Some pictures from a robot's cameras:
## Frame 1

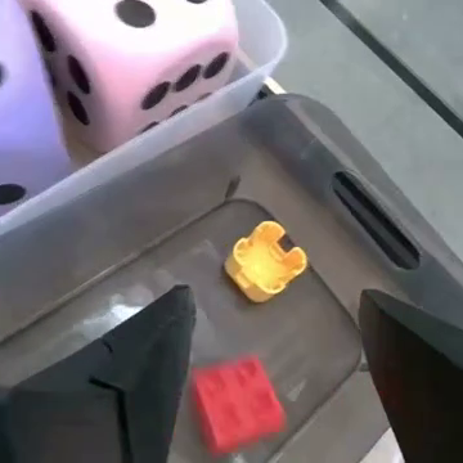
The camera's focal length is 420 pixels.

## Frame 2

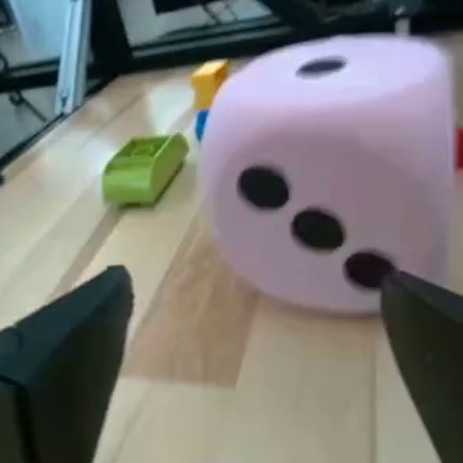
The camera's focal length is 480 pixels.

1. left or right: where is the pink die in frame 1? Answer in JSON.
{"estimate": "left"}
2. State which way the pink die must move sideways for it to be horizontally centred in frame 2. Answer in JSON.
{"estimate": "left"}
